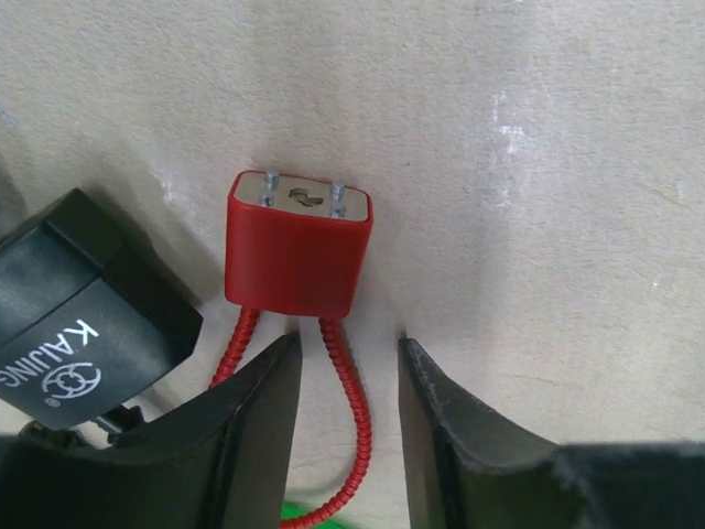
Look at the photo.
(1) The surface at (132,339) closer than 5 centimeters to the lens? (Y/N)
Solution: N
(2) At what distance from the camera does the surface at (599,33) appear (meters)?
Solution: 0.109 meters
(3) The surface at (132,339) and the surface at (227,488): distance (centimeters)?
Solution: 5.9 centimeters
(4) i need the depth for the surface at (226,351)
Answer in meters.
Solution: 0.146 meters
